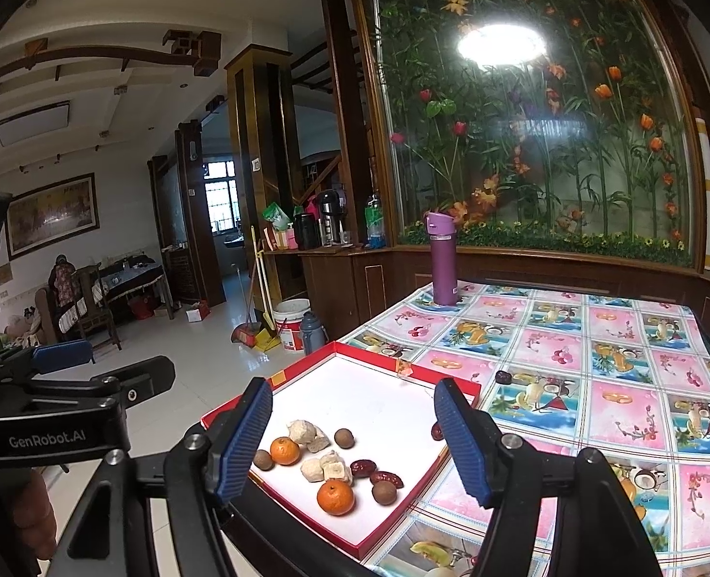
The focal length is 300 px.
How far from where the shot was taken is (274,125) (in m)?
2.111

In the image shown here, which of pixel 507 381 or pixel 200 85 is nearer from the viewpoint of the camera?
pixel 507 381

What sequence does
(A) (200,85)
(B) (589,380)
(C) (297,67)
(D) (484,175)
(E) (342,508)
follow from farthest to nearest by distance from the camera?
(C) (297,67) → (A) (200,85) → (D) (484,175) → (B) (589,380) → (E) (342,508)

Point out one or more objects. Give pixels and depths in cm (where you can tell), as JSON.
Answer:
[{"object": "fruit-patterned cloth", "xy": [613, 363]}, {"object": "white floor", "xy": [381, 397], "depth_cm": 38.8}, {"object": "purple bottle", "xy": [443, 260], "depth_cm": 68.2}]

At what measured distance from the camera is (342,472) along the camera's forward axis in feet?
0.785

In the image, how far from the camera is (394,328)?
0.611m

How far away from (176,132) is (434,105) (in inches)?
133.69

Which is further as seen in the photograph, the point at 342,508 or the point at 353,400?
the point at 353,400

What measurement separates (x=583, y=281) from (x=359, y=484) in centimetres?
136.7

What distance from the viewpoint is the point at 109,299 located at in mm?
2543

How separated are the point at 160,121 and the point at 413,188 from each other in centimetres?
392.0

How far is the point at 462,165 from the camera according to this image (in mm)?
1394

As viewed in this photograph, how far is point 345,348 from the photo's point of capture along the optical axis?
0.494 metres

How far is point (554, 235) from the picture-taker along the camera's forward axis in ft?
4.001

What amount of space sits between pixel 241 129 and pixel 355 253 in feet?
4.997

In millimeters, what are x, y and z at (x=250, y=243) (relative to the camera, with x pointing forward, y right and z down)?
(2279, -830, -369)

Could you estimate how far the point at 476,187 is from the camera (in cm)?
138.9

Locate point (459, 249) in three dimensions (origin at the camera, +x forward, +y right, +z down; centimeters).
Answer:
(144.1, 52.7, -20.1)
